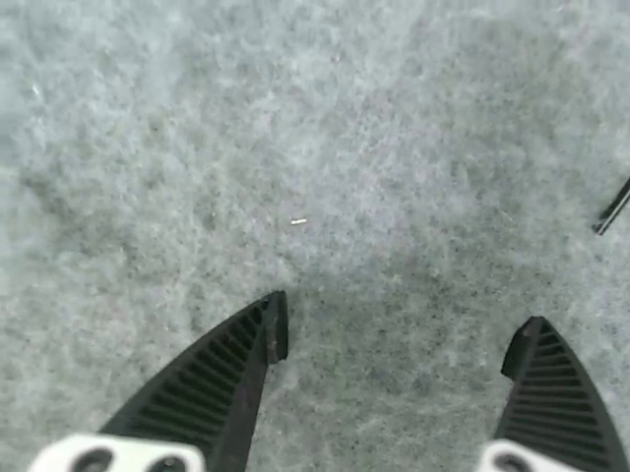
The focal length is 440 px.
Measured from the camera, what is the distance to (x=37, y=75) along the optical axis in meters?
0.11

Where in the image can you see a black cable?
(612, 206)

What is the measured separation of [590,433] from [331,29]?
0.11 m

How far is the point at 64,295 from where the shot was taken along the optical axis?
0.373 ft

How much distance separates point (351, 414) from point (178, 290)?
0.200ft

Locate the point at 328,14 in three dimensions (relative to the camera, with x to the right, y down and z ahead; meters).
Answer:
(0.001, -0.060, 0.120)

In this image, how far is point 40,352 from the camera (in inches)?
4.48

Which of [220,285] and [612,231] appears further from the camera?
[612,231]

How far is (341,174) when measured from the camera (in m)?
0.12

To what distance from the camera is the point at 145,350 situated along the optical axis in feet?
0.39

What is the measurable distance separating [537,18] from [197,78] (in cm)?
9.9

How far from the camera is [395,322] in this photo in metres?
0.13

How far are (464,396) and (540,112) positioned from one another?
0.09 m

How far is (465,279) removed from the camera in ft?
0.43

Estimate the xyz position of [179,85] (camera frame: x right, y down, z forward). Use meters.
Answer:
(-0.037, -0.039, 0.115)

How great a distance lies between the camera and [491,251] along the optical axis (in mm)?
134
